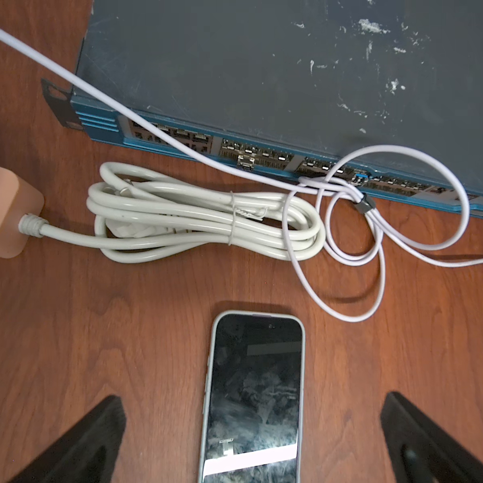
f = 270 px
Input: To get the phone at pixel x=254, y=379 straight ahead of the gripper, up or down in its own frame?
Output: down
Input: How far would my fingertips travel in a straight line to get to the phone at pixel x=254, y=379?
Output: approximately 11.6 cm
